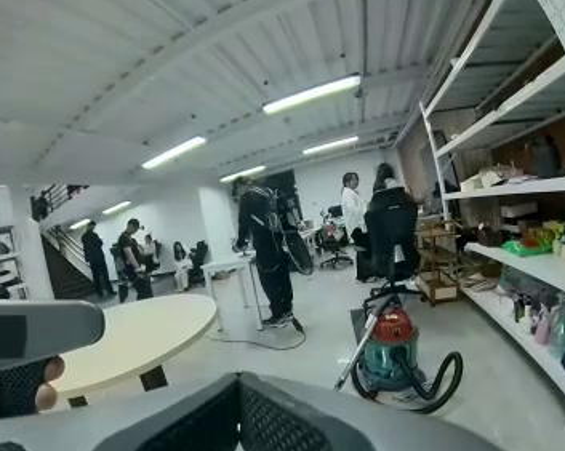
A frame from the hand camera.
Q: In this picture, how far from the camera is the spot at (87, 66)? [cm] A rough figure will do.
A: Around 165 centimeters.
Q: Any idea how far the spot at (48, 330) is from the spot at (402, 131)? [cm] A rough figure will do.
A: The distance is about 605 centimeters.
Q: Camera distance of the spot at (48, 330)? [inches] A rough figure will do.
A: Depth: 3 inches.
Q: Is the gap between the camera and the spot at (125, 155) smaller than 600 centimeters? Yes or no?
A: yes
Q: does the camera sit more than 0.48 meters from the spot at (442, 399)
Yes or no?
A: yes
